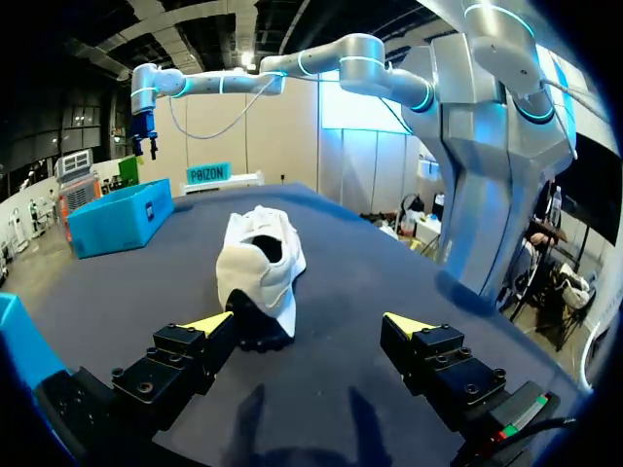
- Work out which of pixel x=378, y=190 and the shoe located at x=258, y=268 is closer to the camera. Answer in a sentence.
- In this photo, of pixel x=378, y=190 and the shoe located at x=258, y=268, the one closer to the camera is the shoe located at x=258, y=268.
- Of the two, pixel x=303, y=160 and pixel x=152, y=285, which is closest to the camera? Answer in a sentence.
- Of the two, pixel x=303, y=160 and pixel x=152, y=285, the one nearest the camera is pixel x=152, y=285.
- Need the closer of pixel x=184, y=255 and pixel x=399, y=235 to the camera. Answer in a sentence.
- For pixel x=184, y=255 versus pixel x=399, y=235, closer to the camera is pixel x=184, y=255.
